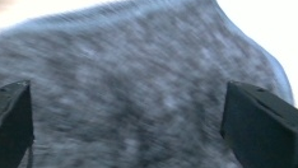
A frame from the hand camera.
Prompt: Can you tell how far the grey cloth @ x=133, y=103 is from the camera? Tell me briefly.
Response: The grey cloth @ x=133, y=103 sits 0.162 meters from the camera.

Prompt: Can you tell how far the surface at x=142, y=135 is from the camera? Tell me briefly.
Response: The surface at x=142, y=135 sits 0.154 meters from the camera.

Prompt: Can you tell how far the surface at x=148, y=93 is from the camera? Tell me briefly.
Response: The surface at x=148, y=93 sits 0.165 meters from the camera.

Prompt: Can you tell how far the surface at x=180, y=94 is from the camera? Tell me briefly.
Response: The surface at x=180, y=94 sits 0.167 meters from the camera.

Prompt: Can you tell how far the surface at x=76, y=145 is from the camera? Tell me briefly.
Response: The surface at x=76, y=145 sits 0.150 meters from the camera.

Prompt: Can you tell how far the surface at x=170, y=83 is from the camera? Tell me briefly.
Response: The surface at x=170, y=83 sits 0.170 meters from the camera.

